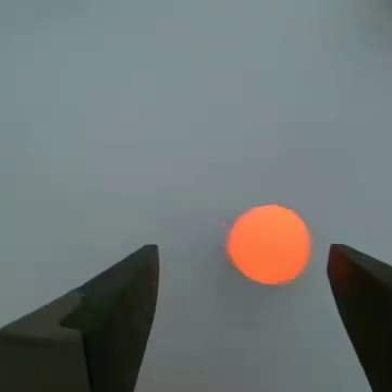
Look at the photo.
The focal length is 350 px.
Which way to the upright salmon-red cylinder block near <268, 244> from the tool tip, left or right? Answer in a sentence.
Compared with the jaws, the upright salmon-red cylinder block near <268, 244> is off to the right.

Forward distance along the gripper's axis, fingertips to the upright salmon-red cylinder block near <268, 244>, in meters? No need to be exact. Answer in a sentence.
The remaining forward travel before the fingers are even with the upright salmon-red cylinder block near <268, 244> is 0.02 meters.

